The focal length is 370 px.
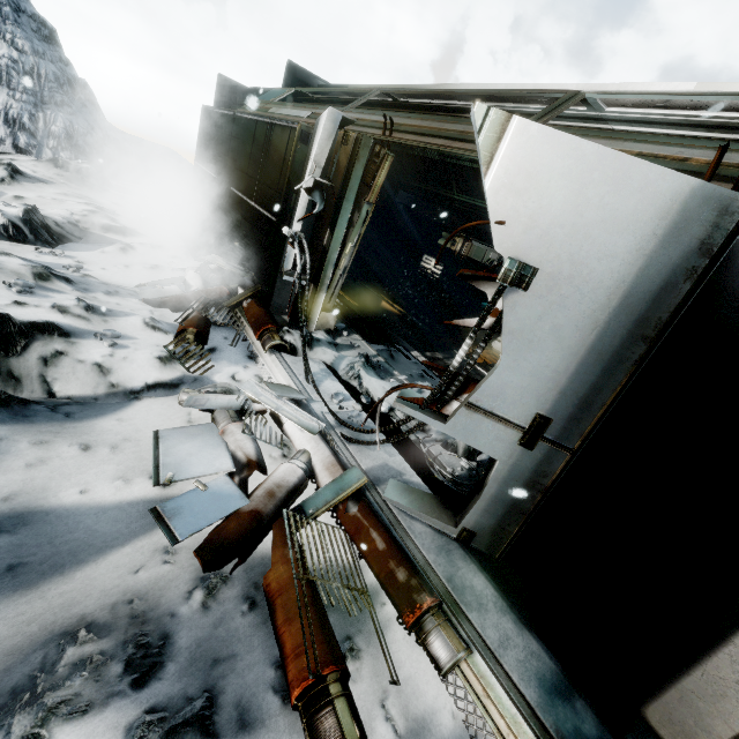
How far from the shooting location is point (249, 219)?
23.6ft

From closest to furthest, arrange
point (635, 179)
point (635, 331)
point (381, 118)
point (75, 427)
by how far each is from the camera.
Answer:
point (635, 179) < point (635, 331) < point (75, 427) < point (381, 118)

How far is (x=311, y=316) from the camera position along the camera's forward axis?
5.45 metres

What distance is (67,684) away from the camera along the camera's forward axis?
1448 millimetres

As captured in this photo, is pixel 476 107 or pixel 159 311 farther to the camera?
pixel 159 311

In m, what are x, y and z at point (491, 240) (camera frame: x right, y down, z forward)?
(4.17, -4.40, 12.64)

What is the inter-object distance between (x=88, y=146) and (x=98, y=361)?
471 inches

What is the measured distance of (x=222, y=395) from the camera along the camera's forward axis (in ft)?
11.6

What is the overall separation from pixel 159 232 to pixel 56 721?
29.8 ft

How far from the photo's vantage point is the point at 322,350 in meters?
5.06

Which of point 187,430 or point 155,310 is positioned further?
point 155,310

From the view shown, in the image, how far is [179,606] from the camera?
6.56 ft

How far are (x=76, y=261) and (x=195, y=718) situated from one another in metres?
6.52

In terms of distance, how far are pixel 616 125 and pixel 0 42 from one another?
16146 millimetres

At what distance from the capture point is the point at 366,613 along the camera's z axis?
2438 millimetres

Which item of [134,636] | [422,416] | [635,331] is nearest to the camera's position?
[134,636]

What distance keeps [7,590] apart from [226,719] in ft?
4.47

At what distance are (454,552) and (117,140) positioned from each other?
16423mm

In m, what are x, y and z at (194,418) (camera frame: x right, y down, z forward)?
(-1.70, 0.48, 3.60)

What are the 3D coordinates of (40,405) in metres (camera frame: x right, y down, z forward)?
(-2.79, 0.31, 3.14)

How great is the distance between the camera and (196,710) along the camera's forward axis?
156 centimetres

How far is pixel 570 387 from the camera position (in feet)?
7.55

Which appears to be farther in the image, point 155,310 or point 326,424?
point 155,310
